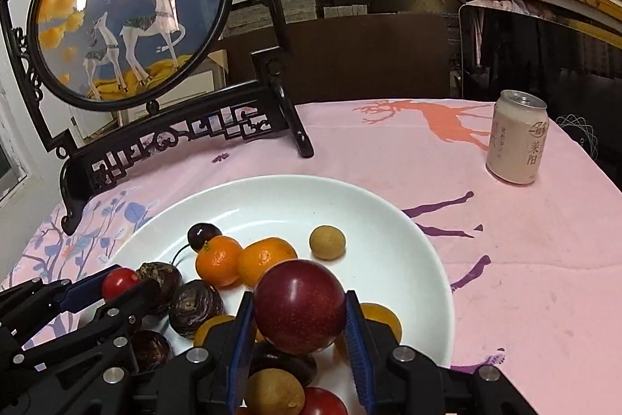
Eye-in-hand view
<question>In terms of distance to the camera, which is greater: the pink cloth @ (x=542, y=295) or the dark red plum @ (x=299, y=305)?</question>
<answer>the pink cloth</answer>
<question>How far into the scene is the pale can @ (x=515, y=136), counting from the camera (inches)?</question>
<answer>approx. 8.5 in</answer>
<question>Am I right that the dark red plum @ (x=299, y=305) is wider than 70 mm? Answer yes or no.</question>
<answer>no</answer>
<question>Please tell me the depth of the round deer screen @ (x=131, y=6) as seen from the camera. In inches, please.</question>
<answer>approx. 9.5 in</answer>
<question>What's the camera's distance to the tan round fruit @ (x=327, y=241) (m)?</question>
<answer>approx. 0.201 m</answer>
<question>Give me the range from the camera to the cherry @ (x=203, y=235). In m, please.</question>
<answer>approx. 0.215 m</answer>
